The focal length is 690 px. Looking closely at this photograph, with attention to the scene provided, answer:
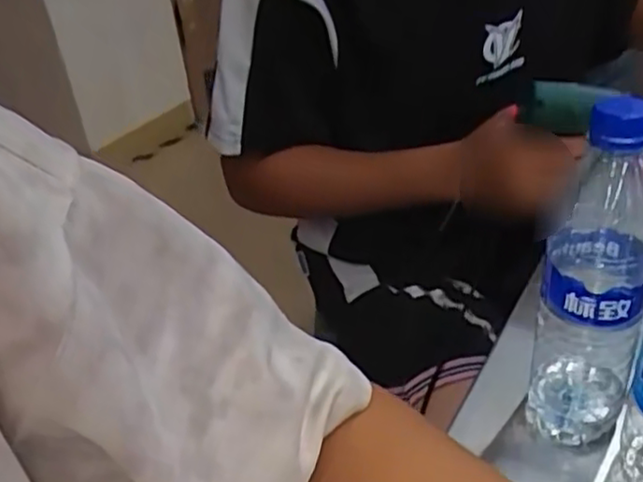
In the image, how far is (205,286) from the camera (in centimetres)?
29.8

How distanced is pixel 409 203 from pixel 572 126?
228 millimetres

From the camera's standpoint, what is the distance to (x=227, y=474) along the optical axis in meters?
0.295

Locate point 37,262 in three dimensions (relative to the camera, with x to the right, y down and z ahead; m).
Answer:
(-0.085, 0.007, 0.212)

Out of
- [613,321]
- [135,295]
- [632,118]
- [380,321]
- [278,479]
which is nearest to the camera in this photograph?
[135,295]

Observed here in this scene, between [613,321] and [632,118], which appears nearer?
[632,118]

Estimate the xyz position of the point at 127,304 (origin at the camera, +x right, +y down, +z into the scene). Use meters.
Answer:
(-0.072, 0.023, 0.259)

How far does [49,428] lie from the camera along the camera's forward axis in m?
0.238

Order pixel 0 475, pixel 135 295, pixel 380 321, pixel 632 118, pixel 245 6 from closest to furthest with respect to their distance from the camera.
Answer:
pixel 0 475
pixel 135 295
pixel 632 118
pixel 245 6
pixel 380 321

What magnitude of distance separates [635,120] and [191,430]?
0.263 m

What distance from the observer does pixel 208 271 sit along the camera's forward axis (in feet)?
0.990

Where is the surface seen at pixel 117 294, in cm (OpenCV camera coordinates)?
(-7.4, 2.0, 25.5)

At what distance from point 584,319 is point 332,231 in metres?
0.492

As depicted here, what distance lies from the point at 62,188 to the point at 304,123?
2.007ft

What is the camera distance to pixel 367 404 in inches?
14.12

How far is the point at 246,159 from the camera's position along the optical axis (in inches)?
30.99

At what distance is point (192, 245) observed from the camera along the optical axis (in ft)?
0.970

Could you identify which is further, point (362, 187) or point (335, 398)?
point (362, 187)

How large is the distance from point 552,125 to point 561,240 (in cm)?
20.6

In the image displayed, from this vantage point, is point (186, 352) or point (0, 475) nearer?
point (0, 475)

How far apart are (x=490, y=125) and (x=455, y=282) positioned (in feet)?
0.819

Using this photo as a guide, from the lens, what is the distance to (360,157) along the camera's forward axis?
77.6 centimetres

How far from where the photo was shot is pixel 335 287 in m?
0.889
